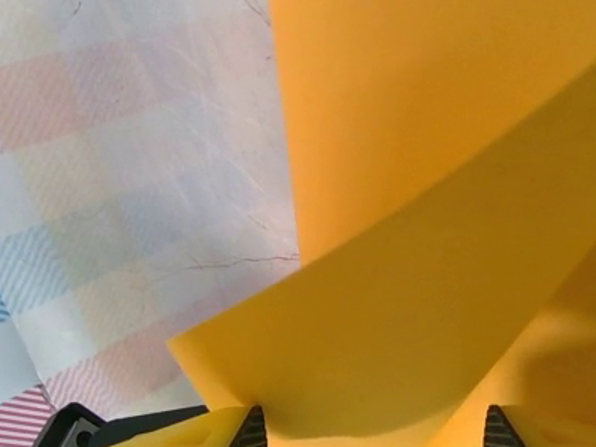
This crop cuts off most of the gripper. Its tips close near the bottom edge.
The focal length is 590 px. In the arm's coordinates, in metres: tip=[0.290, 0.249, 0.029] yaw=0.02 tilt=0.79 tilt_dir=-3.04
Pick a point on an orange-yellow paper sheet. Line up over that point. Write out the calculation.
Orange-yellow paper sheet: at (510, 32)
Spot straight below the gripper: (374, 436)
Error right in the picture ≈ 0.006 m
Error up in the picture ≈ 0.060 m
Picture right, in the arm's axes = (cos(yaw), sin(yaw)) = (cos(0.02), sin(0.02)) = (1.000, 0.020)
Picture up, in the arm's axes = (-sin(yaw), cos(yaw)) = (-0.020, 1.000)
Move = error right * picture right + error up * picture up = 0.006 * (1.000, 0.020) + 0.060 * (-0.020, 1.000) = (0.005, 0.060) m
Target = tip + move = (0.290, 0.249) + (0.005, 0.060) = (0.295, 0.309) m
Length of the move = sqrt(0.005^2 + 0.060^2) = 0.060 m
Lined up to begin with (within 0.02 m)? 0.060 >= 0.02, so no
